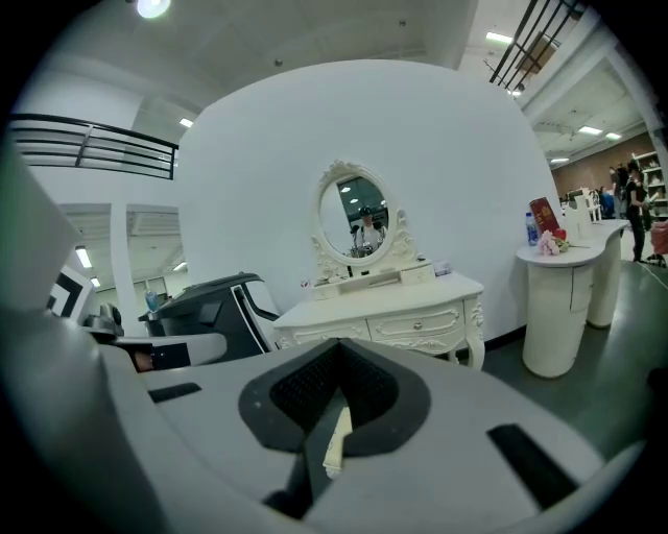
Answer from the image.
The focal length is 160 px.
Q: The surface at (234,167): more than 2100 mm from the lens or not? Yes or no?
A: No
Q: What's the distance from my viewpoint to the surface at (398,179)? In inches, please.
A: 34.6 in
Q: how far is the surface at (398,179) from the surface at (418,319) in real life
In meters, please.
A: 0.808 m
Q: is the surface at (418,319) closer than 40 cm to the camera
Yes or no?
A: No
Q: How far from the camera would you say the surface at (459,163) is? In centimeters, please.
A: 74.9 cm
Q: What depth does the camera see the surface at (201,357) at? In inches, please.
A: 3.9 in
